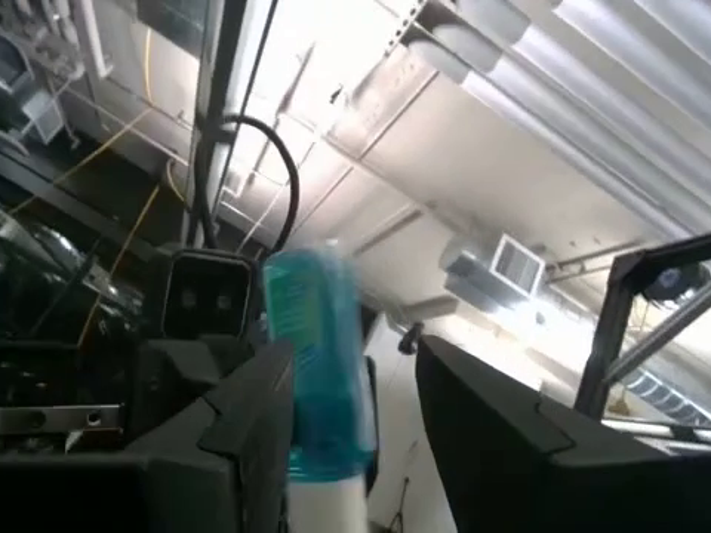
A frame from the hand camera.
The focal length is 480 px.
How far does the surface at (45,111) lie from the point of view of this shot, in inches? 151.1 inches.
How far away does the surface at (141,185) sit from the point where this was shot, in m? 4.600 meters.
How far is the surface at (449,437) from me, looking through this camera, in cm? 8.8 centimeters.
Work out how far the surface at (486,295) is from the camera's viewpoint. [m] 3.361 meters.
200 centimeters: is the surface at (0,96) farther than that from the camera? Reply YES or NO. YES.
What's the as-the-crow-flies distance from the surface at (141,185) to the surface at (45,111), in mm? 1043 millimeters.
